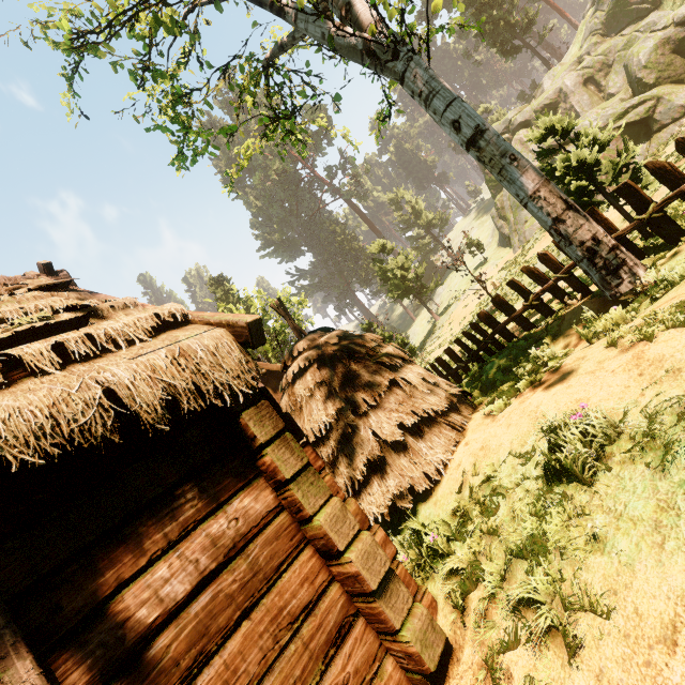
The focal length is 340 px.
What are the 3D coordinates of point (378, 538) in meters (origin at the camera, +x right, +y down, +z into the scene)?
(0.36, 1.96, 3.41)

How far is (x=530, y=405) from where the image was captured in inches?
165

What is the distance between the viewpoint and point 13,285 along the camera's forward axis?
5.59m

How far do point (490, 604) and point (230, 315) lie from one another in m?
3.40

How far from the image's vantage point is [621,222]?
14312 mm

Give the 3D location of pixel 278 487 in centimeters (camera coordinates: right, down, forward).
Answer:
(-57, 130, 308)

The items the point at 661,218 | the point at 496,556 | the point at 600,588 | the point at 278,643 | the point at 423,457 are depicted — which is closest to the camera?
the point at 600,588

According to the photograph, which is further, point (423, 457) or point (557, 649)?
point (423, 457)

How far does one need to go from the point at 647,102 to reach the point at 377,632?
2703 cm

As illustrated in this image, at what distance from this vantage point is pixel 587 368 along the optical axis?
3879mm

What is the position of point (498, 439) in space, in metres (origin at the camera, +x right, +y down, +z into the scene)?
(1.91, 1.19, 4.20)

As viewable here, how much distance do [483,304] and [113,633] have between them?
88.1ft

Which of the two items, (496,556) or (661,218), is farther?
(661,218)

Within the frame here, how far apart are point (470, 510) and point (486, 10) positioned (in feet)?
164

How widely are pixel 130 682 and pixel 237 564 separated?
826mm

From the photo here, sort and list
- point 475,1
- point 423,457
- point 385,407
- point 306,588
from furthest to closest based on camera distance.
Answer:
point 475,1, point 385,407, point 423,457, point 306,588

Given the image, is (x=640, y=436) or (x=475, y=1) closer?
(x=640, y=436)

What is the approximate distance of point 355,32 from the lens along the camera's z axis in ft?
20.5

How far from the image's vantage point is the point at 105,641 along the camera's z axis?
6.93ft

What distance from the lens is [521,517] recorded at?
3.04 m

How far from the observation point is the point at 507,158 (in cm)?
588

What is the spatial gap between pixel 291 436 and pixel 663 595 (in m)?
2.61

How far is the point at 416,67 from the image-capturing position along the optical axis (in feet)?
20.1
